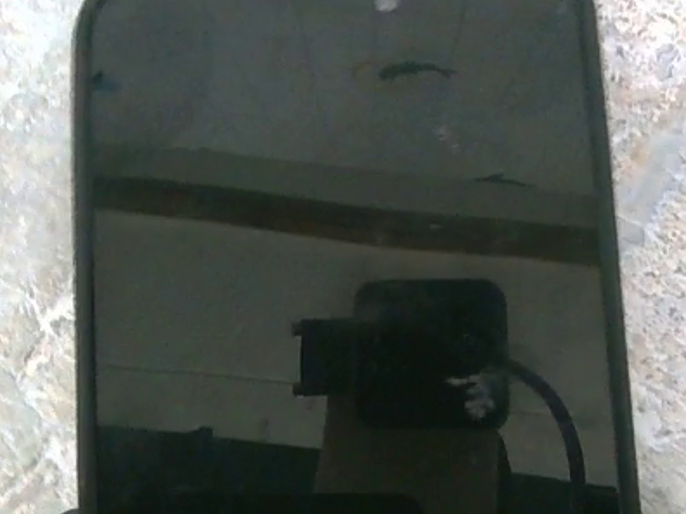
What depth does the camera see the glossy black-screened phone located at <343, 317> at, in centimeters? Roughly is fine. About 10 centimeters.
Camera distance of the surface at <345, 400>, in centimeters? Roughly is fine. Around 9 centimeters.
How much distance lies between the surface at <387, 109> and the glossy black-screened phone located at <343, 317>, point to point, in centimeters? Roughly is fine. ~3 centimeters
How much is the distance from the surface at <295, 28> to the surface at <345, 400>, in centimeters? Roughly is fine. Roughly 6 centimeters.
